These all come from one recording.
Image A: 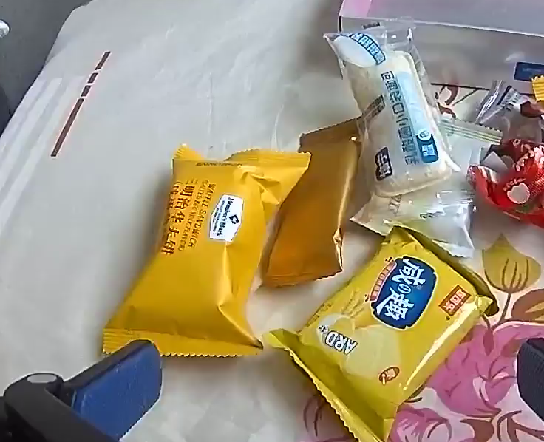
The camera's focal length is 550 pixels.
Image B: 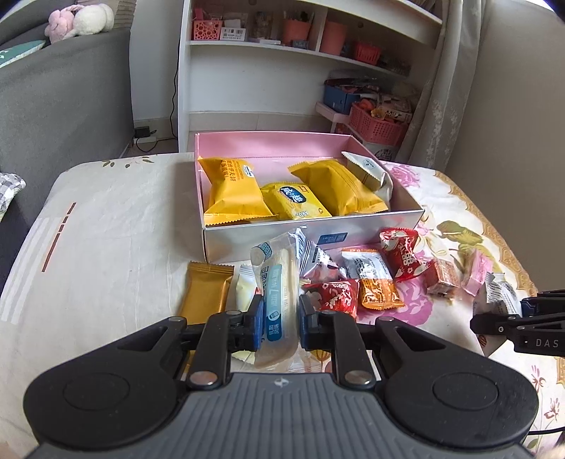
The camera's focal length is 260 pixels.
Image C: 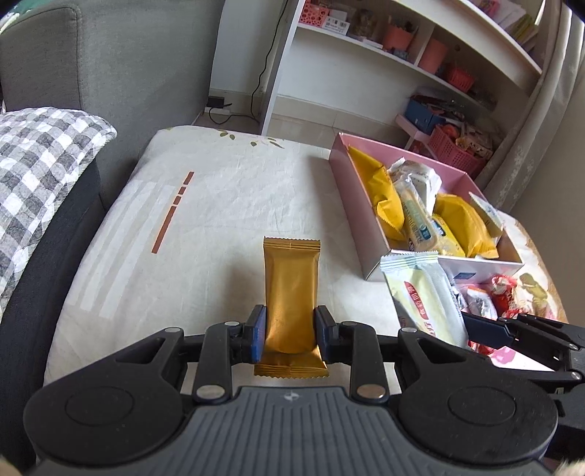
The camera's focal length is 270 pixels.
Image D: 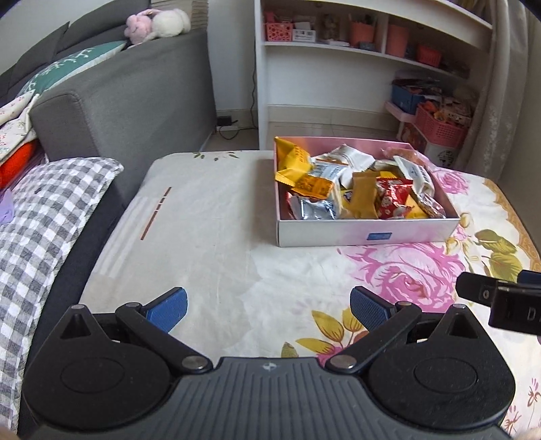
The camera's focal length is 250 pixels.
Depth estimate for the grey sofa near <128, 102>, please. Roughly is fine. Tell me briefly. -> Its depth is about 44 cm.
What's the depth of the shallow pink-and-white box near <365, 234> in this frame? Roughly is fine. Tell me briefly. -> Around 28 cm.
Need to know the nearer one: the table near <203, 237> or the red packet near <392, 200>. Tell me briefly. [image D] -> The red packet is nearer.
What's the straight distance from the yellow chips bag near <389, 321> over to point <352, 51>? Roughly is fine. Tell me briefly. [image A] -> 15 cm or so.
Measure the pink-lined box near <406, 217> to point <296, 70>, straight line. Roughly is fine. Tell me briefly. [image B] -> Just about 107 cm.
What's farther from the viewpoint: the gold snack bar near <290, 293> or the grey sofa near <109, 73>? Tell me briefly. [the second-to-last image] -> Farther: the grey sofa
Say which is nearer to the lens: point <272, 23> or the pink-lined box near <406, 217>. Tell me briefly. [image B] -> The pink-lined box near <406, 217> is closer.
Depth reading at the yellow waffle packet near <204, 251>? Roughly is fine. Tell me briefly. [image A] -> Its depth is about 23 cm.
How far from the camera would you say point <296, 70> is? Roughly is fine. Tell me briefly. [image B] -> It's roughly 103 cm from the lens.
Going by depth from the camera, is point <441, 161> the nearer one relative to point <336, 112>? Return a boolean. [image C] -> true
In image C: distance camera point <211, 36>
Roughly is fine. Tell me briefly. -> Approximately 66 cm.
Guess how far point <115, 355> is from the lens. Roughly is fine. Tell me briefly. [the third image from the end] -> Point <115, 355> sits about 6 cm away.
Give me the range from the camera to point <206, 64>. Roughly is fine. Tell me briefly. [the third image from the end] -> 90 cm or so.
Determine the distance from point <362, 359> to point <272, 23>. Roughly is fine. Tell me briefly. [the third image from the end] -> The distance is about 115 cm.
